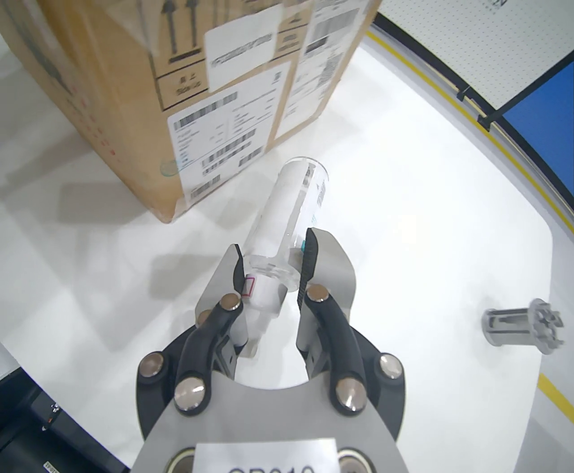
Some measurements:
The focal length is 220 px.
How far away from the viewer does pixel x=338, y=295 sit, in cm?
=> 8.9 cm
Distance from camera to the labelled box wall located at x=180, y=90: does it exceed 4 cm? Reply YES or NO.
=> YES
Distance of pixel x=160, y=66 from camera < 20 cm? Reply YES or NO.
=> YES
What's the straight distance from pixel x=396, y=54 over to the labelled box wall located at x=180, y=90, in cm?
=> 233.6 cm
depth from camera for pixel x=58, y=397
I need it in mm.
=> 139 mm
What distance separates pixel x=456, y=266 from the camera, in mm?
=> 259 mm
